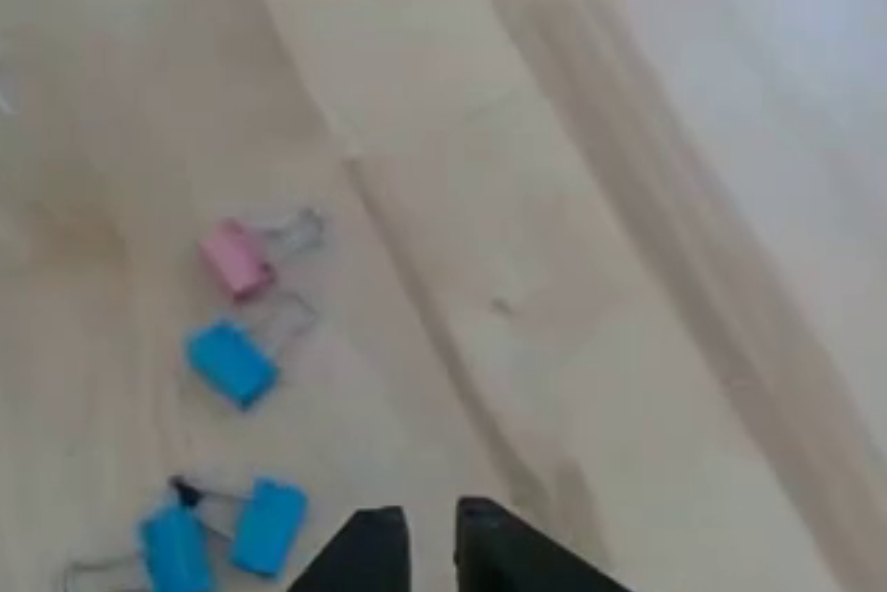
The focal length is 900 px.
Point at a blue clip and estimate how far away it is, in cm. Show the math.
Position in the image: (271, 515)
Edge pixels: (248, 568), (287, 485)
Apparent size = √((287 − 248)² + (568 − 485)²) = 92 px
Real size ≈ 1.6 cm
Distance = focal length × real size / apparent size = 900 × 1.6 / 92 = 15.7 cm
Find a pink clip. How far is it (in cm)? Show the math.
Position in the image: (234, 254)
Edge pixels: (215, 225), (260, 292)
Apparent size = √((260 − 215)² + (292 − 225)²) = 81 px
Real size ≈ 1.6 cm
Distance = focal length × real size / apparent size = 900 × 1.6 / 81 = 17.8 cm
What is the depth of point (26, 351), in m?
0.167
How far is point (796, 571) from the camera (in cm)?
16.2
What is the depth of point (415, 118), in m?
0.190
